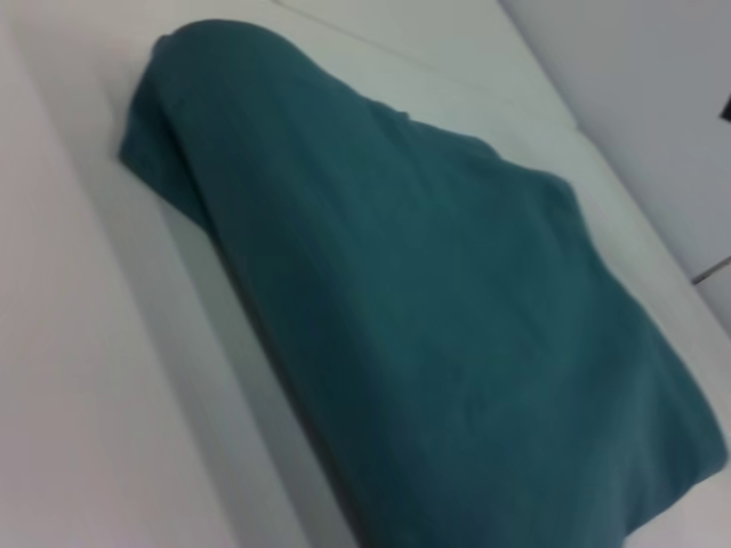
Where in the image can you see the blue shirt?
(434, 309)

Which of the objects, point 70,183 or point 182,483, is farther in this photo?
point 70,183

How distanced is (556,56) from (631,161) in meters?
0.144

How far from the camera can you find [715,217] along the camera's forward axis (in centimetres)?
65.9

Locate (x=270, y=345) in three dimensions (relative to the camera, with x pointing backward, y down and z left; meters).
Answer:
(-0.223, 0.021, 0.028)

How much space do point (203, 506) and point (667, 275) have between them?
550 mm

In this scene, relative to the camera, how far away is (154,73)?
235mm

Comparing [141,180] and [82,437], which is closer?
[82,437]

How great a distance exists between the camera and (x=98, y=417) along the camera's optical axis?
16.8cm

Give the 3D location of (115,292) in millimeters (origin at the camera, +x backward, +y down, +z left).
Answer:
(-193, 4, 67)

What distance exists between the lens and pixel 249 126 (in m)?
0.221

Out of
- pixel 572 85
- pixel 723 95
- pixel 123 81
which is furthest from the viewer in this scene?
pixel 572 85

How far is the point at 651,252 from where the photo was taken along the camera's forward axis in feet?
2.064

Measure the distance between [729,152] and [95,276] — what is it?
629 mm

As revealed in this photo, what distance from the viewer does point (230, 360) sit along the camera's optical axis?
20.8 cm

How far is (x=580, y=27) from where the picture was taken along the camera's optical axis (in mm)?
736

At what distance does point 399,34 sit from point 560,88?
12.64 inches

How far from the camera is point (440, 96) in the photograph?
47.8 cm
